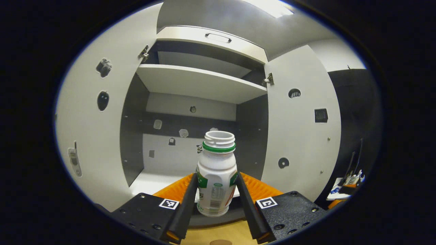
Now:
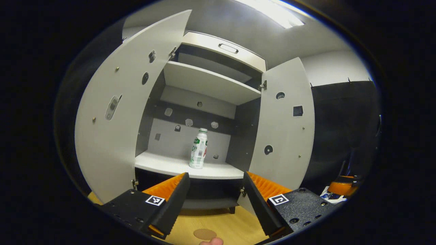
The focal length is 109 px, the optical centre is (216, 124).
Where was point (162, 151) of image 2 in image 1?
[161, 169]
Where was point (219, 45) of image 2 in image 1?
[206, 35]
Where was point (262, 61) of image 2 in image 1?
[261, 50]
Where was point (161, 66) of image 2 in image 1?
[130, 73]
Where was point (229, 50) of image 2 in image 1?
[220, 40]
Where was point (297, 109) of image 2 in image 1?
[320, 113]
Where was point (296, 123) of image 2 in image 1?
[319, 131]
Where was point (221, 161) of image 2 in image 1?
hidden
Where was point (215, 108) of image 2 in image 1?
[212, 111]
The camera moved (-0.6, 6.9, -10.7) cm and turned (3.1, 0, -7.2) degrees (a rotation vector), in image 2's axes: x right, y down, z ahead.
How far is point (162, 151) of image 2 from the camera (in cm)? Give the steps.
Match in image 1: (161, 169)
Lens distortion: too large to triangulate
Estimated depth: about 56.0 cm
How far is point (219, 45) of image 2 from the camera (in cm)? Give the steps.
Match in image 1: (206, 35)
Lens distortion: too large to triangulate
Estimated depth: about 42.2 cm
